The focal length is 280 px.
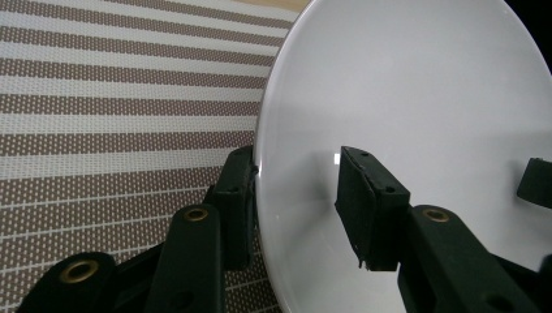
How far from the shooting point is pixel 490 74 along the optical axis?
6.44 inches

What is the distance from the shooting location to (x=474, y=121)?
0.162 m

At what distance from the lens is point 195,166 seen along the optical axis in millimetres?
154

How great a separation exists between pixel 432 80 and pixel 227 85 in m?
0.123

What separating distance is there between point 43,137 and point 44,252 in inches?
2.11

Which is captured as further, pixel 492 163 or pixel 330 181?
pixel 492 163

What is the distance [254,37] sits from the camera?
22.1 cm

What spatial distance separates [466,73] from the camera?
0.161 m

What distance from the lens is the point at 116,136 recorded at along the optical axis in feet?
0.475

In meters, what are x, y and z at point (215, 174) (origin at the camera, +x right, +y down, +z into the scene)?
(-0.034, 0.010, 0.156)

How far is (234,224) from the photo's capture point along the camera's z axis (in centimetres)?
7.5

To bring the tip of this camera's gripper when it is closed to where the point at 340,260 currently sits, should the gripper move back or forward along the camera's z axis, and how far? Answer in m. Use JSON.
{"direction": "back", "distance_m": 0.019}

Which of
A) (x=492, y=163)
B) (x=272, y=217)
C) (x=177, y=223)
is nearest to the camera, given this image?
(x=177, y=223)

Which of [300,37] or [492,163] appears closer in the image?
[300,37]

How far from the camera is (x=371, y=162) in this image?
0.089m

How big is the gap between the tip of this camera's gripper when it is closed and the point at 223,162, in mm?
62

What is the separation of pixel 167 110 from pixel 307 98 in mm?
95

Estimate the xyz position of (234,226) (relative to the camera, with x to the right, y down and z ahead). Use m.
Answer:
(-0.011, 0.018, 0.075)

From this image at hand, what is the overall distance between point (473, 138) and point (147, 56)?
200 mm

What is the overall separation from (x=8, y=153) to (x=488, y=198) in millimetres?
245

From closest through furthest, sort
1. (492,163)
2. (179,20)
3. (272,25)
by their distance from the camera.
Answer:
(492,163) → (179,20) → (272,25)

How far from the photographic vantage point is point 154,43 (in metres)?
0.181

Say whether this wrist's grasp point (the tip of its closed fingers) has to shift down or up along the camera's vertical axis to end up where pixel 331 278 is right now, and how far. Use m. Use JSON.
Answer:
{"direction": "down", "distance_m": 0.032}

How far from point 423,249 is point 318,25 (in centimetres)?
8.6

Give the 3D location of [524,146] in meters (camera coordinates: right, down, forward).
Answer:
(0.148, -0.006, 0.167)

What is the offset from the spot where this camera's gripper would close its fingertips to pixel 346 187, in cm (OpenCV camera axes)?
(1.3, 0.2, -2.1)

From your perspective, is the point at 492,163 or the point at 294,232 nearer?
the point at 294,232
